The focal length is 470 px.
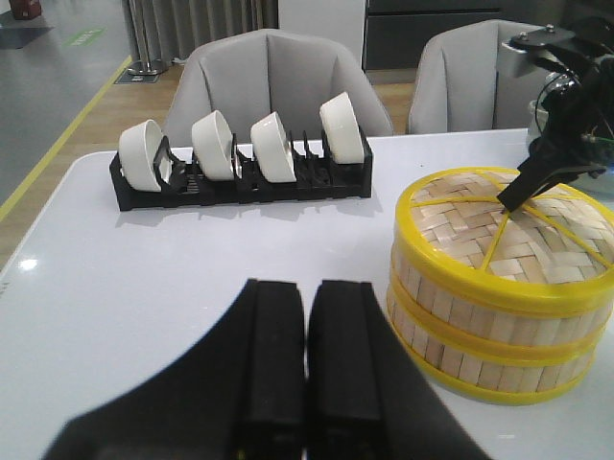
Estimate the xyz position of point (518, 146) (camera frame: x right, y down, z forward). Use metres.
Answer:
(0.418, -0.124, 0.940)

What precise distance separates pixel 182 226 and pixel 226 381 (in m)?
0.662

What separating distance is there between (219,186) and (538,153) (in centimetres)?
49.2

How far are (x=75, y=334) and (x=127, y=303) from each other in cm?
6.5

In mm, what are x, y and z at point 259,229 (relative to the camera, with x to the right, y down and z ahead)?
(-72, 31, 705)

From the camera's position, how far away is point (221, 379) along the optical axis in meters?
0.076

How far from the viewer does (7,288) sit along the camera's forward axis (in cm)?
60.0

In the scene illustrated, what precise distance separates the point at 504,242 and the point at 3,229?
7.589 ft

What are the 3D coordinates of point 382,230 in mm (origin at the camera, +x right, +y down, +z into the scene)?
(111, 33, 702)

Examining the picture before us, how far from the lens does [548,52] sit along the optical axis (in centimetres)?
37.3

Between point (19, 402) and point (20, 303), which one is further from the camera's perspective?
point (20, 303)

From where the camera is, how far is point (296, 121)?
1.108 meters

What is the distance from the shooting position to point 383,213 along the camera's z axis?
0.741 meters

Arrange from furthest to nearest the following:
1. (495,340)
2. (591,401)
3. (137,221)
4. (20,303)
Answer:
(137,221) > (20,303) > (591,401) > (495,340)

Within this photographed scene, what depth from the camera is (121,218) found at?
73.0 cm

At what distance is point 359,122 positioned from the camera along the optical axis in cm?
104.7

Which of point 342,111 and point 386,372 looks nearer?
point 386,372

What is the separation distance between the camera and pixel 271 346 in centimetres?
8.7

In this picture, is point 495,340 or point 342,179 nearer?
point 495,340

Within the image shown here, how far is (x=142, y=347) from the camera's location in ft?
1.706

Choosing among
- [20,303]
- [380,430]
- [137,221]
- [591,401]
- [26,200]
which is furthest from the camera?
[26,200]

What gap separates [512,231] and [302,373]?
1.319ft

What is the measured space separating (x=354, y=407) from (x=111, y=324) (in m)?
0.540
